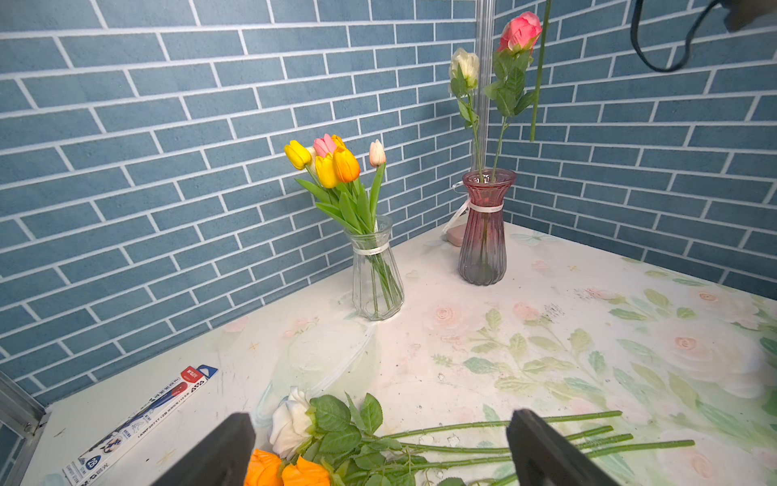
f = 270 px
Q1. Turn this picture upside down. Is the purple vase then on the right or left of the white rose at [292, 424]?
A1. left

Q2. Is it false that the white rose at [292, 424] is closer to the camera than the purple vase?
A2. no

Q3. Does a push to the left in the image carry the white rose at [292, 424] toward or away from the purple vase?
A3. away from

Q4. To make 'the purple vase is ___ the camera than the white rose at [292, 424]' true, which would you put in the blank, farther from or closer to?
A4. farther from

